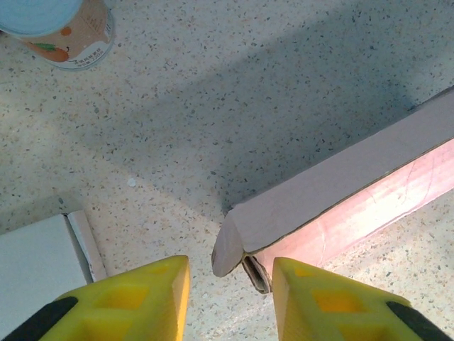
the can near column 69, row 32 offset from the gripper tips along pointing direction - 15.0 cm
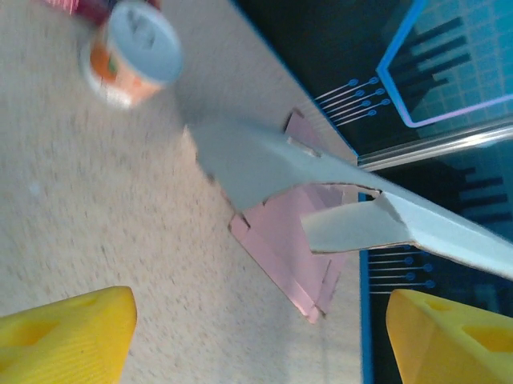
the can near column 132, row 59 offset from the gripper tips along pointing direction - 22.2 cm
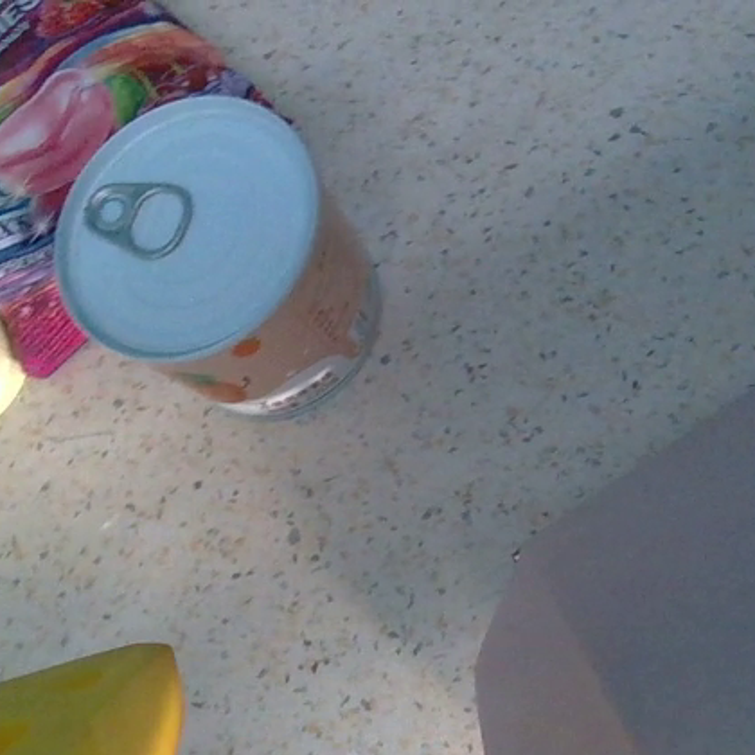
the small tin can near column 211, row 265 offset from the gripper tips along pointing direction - 10.9 cm
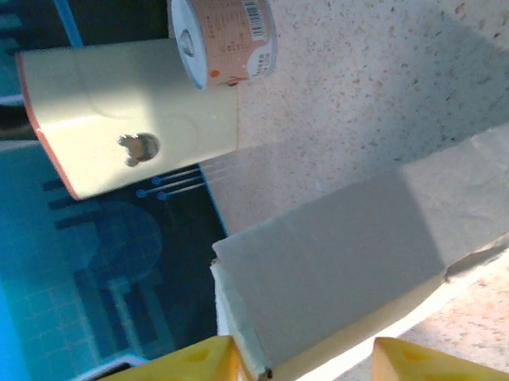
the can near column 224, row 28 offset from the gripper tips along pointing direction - 24.4 cm
